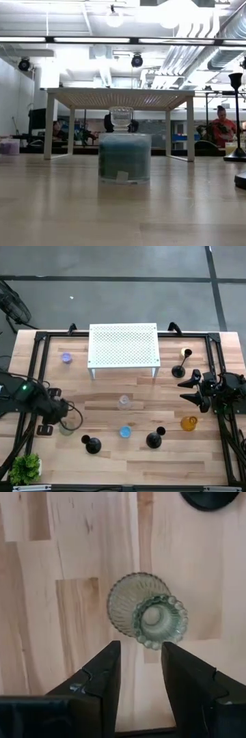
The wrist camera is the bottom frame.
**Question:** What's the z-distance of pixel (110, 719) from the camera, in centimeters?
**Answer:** 7.7 centimeters.

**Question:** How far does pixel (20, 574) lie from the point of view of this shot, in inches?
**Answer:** 9.0 inches.

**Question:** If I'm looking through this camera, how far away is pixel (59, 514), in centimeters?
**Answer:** 22.4 centimeters.

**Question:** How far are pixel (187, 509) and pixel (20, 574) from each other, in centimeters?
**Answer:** 19.0 centimeters.

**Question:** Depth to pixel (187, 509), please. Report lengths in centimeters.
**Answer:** 23.6 centimeters.

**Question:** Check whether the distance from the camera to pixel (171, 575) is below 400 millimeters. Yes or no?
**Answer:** Yes.

